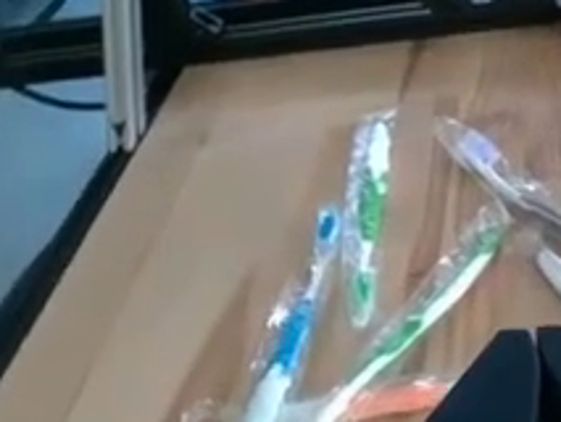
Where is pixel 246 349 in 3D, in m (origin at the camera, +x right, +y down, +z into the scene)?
(-0.014, 0.069, 0.437)

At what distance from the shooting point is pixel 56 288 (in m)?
0.525

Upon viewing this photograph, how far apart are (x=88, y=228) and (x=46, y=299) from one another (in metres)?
0.059

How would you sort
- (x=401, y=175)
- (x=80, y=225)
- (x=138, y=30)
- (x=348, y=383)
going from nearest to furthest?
(x=348, y=383) → (x=401, y=175) → (x=80, y=225) → (x=138, y=30)

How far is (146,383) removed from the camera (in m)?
0.442

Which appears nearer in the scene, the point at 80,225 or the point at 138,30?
the point at 80,225

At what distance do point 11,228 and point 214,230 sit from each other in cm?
172.1

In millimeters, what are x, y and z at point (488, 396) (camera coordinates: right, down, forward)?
(20, 18, 80)

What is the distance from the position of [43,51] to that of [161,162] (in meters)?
0.217

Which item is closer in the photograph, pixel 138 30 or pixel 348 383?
pixel 348 383

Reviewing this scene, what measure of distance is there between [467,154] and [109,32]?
0.938ft

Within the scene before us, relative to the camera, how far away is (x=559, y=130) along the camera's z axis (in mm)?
495

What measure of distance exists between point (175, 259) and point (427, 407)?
0.195 meters

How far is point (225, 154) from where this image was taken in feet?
1.920

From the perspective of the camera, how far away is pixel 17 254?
2044 mm

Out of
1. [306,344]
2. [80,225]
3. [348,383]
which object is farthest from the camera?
[80,225]

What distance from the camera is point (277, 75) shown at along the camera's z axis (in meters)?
0.649

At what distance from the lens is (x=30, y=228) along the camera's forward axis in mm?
2119

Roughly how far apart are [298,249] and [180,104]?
8.45 inches

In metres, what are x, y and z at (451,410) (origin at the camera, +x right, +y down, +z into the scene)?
(0.016, 0.018, 0.077)

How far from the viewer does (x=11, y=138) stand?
8.245 feet

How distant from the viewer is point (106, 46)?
64.0cm

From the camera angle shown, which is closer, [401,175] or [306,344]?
[306,344]
